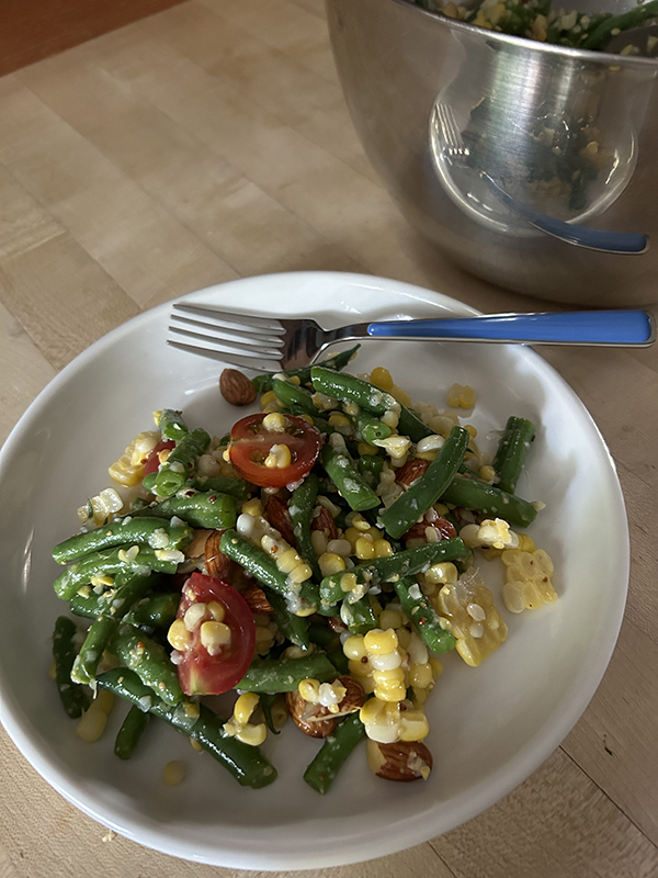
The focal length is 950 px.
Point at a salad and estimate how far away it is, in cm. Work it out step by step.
Position in the image: (297, 573)
Edge pixels: (52, 670), (517, 481)
Size in the image = sqrt((517 - 52)^2 + (670 - 481)^2) = 502 px
True size ≈ 17.7 cm
Distance = focal length * true size / size in the image = 950 * 17.7 / 502 = 33.5 cm
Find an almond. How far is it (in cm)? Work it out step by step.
Position in the image: (322, 713)
Edge pixels: (293, 721), (364, 694)
Size in the image = sqrt((364 - 293)^2 + (721 - 694)^2) = 76 px
True size ≈ 2.5 cm
Distance = focal length * true size / size in the image = 950 * 2.5 / 76 = 31.2 cm
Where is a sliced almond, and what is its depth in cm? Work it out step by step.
Position in the image: (400, 761)
Edge pixels: (369, 756), (432, 763)
Size in the image = sqrt((432 - 369)^2 + (763 - 756)^2) = 63 px
True size ≈ 2.0 cm
Distance = focal length * true size / size in the image = 950 * 2.0 / 63 = 30.2 cm
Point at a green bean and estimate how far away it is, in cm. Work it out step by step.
Position in the image: (194, 729)
Edge pixels: (106, 672), (273, 779)
Size in the image = sqrt((273 - 106)^2 + (779 - 672)^2) = 198 px
True size ≈ 6.5 cm
Distance = focal length * true size / size in the image = 950 * 6.5 / 198 = 31.2 cm
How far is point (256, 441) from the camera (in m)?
0.355
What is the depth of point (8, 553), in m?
0.362
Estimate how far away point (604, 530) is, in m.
0.338
